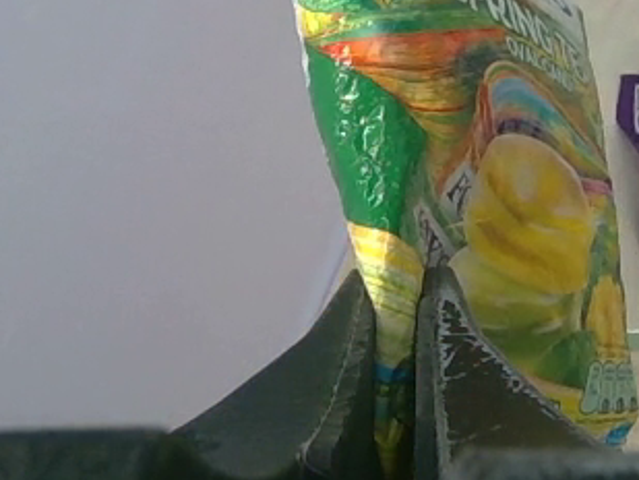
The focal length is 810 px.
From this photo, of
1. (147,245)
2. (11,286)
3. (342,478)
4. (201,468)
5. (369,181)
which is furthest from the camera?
(147,245)

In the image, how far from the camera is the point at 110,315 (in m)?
0.585

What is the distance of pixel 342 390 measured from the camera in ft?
0.303

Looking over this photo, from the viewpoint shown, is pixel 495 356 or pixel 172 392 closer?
pixel 495 356

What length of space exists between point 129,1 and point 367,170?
0.424m

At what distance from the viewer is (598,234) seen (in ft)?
0.569

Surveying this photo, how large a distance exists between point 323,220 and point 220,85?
0.158m

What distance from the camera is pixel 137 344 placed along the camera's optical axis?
0.607m

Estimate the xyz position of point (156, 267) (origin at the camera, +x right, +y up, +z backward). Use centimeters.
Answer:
(-11.2, -1.8, -59.5)

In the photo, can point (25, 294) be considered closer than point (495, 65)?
No

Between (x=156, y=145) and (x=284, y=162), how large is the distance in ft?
0.364

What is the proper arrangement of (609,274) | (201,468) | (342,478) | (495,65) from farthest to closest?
1. (609,274)
2. (495,65)
3. (342,478)
4. (201,468)

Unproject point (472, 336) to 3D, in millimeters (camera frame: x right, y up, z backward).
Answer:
(21, -13, -109)

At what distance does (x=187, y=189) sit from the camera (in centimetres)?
58.9

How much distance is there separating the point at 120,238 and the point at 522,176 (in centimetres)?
44.7

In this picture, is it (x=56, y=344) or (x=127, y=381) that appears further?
(x=127, y=381)

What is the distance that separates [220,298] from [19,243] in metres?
0.163

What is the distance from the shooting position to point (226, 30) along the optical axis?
56.2 centimetres

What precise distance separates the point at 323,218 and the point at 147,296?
15.8 centimetres

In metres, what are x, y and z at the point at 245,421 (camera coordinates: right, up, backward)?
(-0.007, -0.018, -0.084)

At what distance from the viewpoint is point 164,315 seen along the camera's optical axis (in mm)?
613

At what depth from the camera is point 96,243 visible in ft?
1.833

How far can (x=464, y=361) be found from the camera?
99 mm
